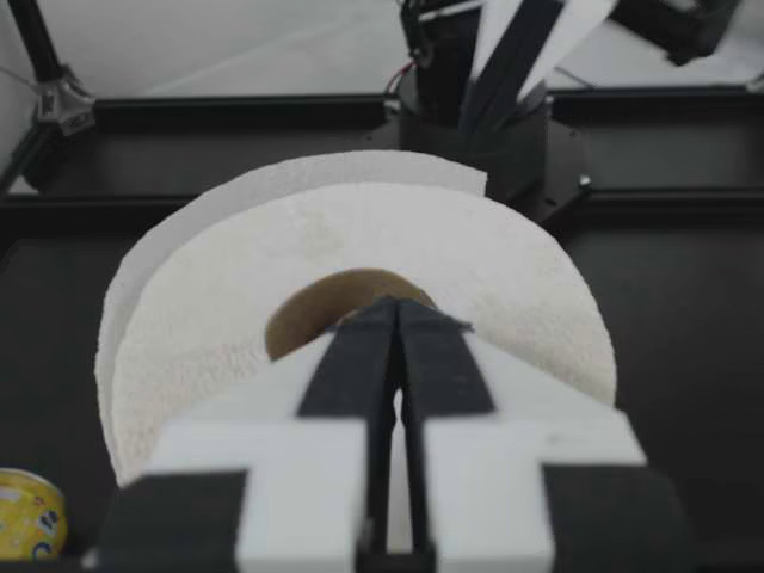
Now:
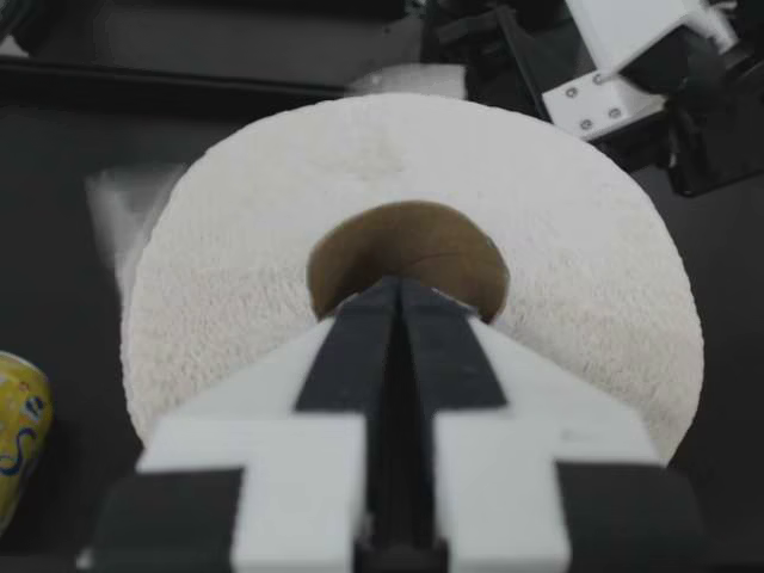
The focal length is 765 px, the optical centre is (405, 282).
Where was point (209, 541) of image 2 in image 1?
on the gripper
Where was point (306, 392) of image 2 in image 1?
on the gripper
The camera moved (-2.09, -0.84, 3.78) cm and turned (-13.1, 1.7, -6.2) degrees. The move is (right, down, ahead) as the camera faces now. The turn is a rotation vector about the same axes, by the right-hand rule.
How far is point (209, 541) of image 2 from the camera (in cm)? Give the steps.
In image 1: it moves with the camera, so can't triangulate
Estimated depth ~ 5.6 cm
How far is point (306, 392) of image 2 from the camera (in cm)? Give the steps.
In image 1: it moves with the camera, so can't triangulate
Estimated depth ~ 7.7 cm
